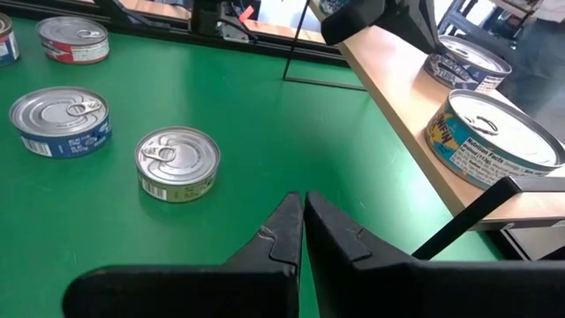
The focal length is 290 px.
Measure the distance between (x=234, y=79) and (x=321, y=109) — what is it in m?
0.161

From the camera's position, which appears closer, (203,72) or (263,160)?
(263,160)

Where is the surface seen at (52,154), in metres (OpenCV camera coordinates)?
(-0.232, -0.002, 0.288)

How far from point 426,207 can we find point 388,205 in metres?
0.062

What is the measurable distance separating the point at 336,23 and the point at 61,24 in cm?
40.9

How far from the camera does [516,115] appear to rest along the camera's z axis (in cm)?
22.5

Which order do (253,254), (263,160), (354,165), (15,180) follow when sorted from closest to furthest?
(253,254), (15,180), (263,160), (354,165)

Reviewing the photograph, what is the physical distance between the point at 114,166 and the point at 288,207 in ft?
0.933

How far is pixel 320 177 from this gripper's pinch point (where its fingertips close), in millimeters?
273

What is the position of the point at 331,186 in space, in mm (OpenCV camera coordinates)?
(65, 39, 372)

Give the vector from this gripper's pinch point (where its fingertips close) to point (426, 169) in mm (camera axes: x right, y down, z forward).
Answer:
(97, -9, 102)

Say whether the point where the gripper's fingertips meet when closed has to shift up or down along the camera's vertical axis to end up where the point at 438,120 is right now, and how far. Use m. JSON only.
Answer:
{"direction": "up", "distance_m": 0.045}

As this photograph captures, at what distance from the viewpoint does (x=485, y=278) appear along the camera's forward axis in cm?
3.5

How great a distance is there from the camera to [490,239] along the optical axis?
0.377 metres

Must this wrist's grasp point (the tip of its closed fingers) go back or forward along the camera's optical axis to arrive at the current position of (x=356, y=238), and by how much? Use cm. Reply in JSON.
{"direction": "back", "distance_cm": 4.0}

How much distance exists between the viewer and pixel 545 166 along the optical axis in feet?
0.570

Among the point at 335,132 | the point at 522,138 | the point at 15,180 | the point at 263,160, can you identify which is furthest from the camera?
the point at 335,132

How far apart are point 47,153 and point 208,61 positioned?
0.305m

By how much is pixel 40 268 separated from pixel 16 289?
1.7cm

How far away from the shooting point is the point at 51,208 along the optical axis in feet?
0.846

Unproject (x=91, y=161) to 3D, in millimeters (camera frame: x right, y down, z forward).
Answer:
(-204, 5, 305)

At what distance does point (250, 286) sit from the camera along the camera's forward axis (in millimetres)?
34

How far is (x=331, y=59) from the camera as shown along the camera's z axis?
63.7 centimetres

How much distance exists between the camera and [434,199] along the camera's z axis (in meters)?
0.407

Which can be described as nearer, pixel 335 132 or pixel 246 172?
pixel 246 172

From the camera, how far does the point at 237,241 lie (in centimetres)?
28.3

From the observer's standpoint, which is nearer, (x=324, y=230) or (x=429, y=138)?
(x=324, y=230)
